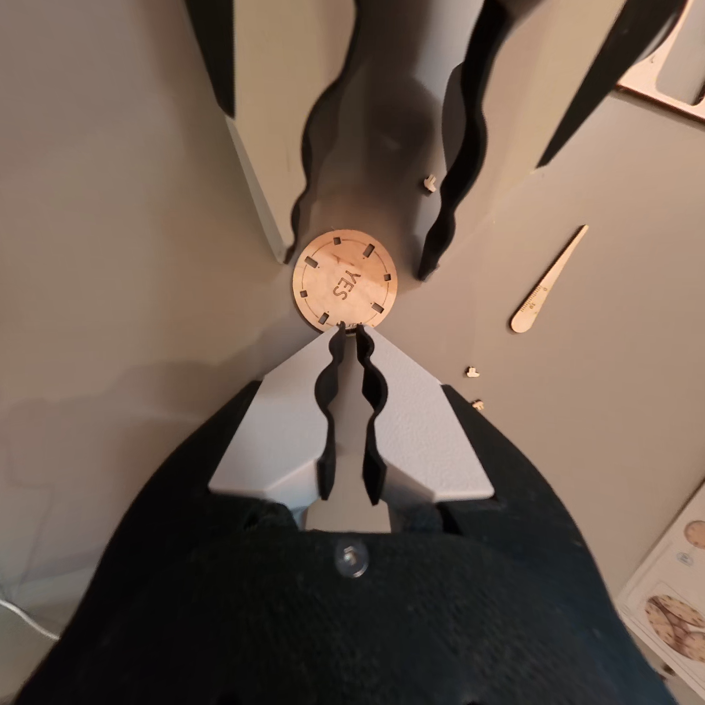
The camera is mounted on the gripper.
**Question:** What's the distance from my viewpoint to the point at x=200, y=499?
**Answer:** Somewhere near 6.2 cm.

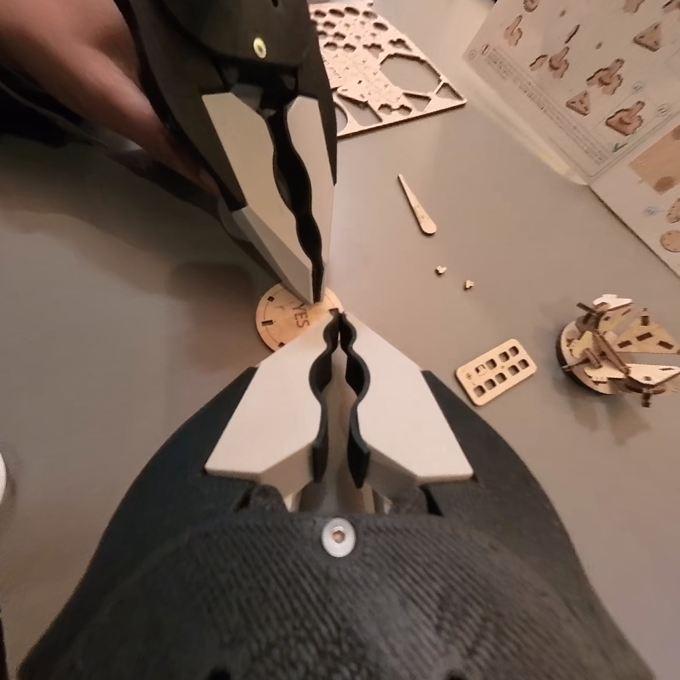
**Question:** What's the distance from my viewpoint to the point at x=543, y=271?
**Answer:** Somewhere near 22.0 cm.

